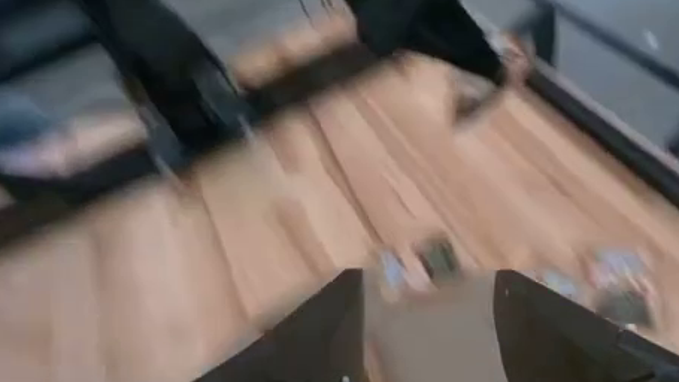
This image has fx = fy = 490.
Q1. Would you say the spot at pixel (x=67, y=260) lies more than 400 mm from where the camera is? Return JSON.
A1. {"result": true}

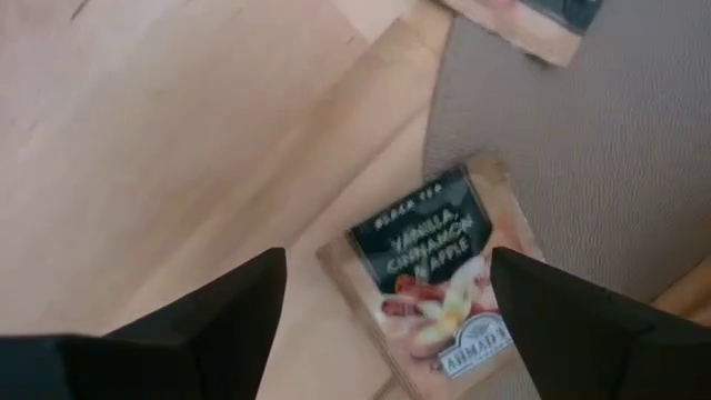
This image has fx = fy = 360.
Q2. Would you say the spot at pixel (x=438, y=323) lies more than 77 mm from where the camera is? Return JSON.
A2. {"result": true}

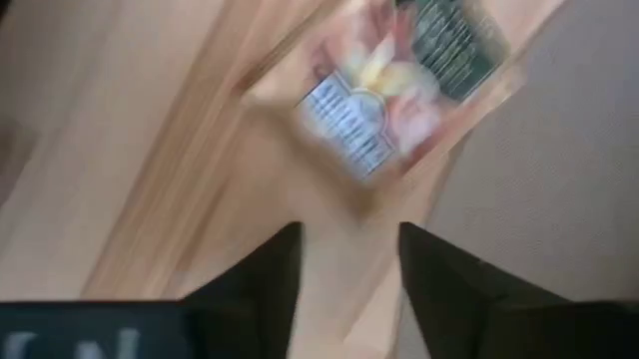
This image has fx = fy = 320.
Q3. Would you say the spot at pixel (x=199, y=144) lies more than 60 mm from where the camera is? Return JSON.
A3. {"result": true}

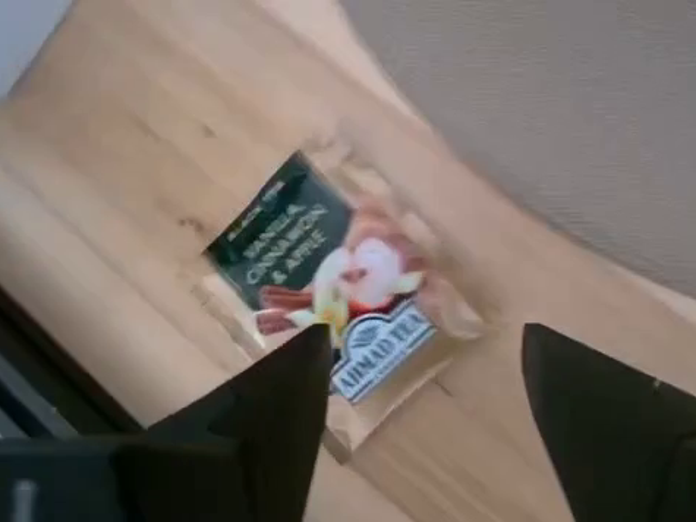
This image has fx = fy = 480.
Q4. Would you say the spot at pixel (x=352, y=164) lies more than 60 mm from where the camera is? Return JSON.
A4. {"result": true}

